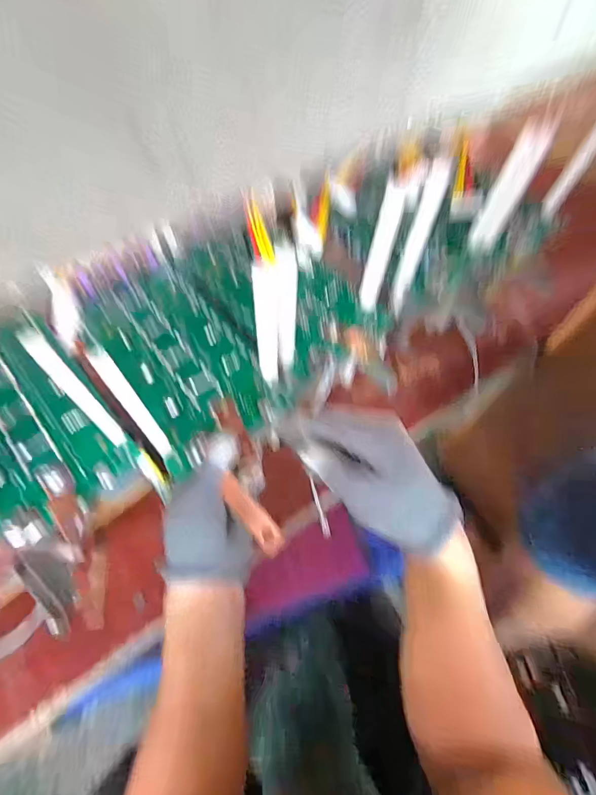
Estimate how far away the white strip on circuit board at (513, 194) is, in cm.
41.6
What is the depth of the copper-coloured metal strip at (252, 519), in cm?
31.5
